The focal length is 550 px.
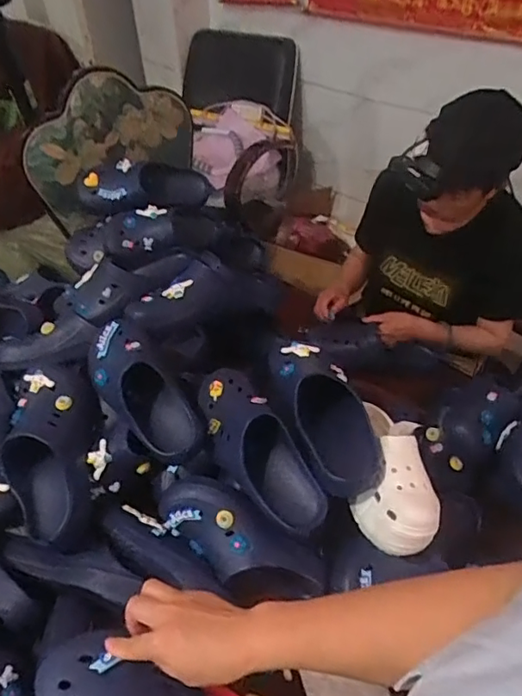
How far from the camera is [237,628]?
1.599 feet

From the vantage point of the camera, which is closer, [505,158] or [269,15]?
[505,158]

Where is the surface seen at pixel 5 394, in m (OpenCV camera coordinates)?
(-0.448, 0.082, 0.968)

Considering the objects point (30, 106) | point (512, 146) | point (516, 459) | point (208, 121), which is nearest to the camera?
point (516, 459)

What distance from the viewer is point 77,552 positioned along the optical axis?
0.833 m

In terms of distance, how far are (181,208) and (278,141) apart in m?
1.025

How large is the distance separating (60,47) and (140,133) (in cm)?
132.9

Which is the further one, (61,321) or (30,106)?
(30,106)

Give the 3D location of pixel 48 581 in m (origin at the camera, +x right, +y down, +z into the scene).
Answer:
(-0.311, 0.342, 0.810)

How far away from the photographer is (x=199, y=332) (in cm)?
104.4

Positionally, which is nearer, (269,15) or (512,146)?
(512,146)

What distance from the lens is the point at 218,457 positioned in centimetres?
87.5

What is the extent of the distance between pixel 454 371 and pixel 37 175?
1093 mm

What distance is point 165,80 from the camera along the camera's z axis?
2.562 meters

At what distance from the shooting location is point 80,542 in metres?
0.839

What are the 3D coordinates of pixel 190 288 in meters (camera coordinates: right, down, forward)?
(-0.130, -0.110, 1.021)

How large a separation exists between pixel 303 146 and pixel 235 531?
1847 millimetres

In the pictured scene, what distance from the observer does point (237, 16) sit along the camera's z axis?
2.367 meters

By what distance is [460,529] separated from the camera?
0.945 meters

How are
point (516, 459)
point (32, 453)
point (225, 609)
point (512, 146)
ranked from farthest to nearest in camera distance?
1. point (512, 146)
2. point (516, 459)
3. point (32, 453)
4. point (225, 609)

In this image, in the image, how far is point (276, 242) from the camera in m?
2.215

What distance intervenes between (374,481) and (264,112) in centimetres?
184.5

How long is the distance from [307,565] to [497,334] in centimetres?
71.5
